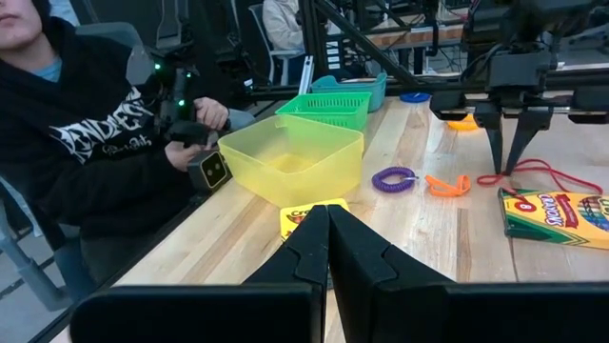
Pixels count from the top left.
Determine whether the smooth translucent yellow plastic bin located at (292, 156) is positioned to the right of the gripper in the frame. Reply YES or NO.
NO
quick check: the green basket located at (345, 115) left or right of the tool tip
Right
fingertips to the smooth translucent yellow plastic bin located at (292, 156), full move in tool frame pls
Left by 2.8 cm, then down by 10.2 cm, then forward by 38.9 cm
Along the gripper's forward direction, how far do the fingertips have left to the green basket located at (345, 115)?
40.1 cm
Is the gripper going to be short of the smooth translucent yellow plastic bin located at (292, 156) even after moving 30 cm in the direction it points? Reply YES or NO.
YES
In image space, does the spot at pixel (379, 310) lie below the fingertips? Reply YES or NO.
YES
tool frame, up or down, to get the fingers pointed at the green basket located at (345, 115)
Down
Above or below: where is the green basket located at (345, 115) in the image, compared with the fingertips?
Above
